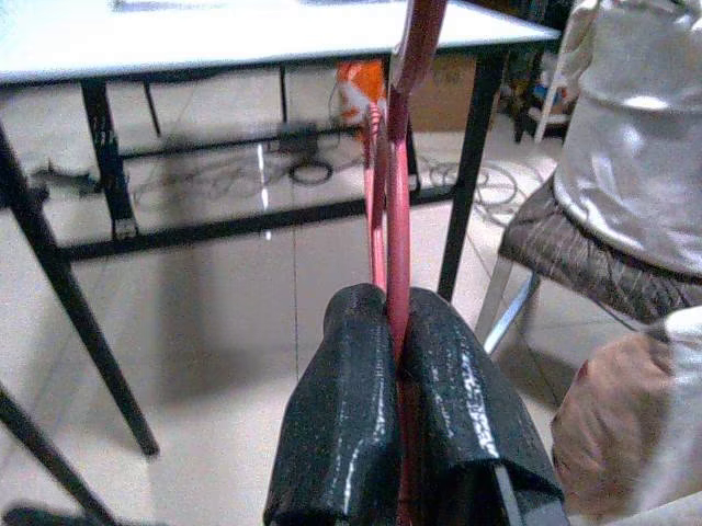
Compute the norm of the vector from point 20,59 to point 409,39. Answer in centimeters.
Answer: 50.6 cm
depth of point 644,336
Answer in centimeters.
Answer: 27.6 cm
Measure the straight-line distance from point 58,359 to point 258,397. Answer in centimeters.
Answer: 44.4 cm
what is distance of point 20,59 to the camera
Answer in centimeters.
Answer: 42.1 cm
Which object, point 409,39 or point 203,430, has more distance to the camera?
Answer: Point 203,430
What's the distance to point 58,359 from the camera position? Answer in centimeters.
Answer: 93.6 cm
